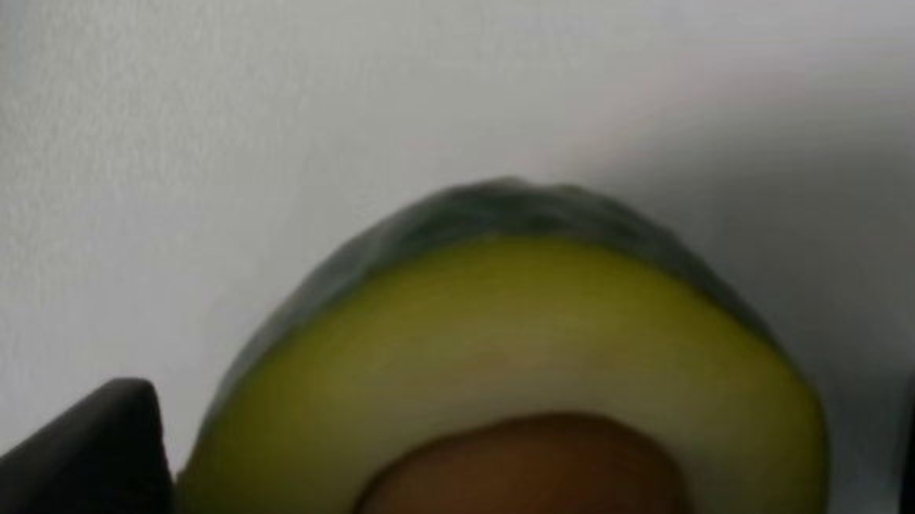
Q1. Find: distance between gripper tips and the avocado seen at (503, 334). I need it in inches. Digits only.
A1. 1.6

